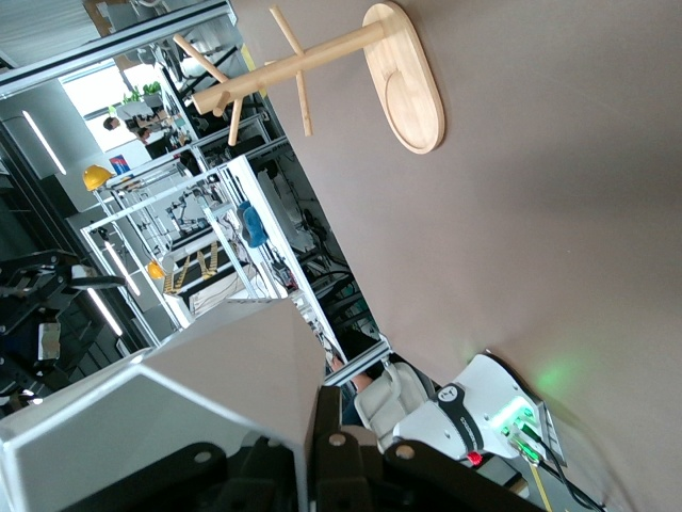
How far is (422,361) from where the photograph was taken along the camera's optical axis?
3.790 ft

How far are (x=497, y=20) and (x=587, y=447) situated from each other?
2.091 feet

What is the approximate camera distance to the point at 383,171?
2.602 feet

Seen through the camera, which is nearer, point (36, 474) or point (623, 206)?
point (36, 474)

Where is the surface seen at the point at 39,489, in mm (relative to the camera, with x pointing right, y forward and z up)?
(-89, 119, -67)

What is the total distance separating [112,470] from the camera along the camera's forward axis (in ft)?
0.446

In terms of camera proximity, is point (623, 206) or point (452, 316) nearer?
point (623, 206)

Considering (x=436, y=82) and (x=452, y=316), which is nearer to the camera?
(x=436, y=82)

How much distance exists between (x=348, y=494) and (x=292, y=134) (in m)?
1.146

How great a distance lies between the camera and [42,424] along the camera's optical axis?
0.123 m

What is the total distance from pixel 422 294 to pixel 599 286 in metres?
0.471

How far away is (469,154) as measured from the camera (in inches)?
21.72

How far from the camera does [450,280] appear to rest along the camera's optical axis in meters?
0.777

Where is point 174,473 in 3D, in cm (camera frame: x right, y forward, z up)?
(-4.2, 10.2, -5.4)

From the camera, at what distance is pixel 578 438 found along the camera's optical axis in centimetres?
66.4

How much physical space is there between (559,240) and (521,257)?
79 mm

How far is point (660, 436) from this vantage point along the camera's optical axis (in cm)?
50.5

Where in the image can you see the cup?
(181,398)
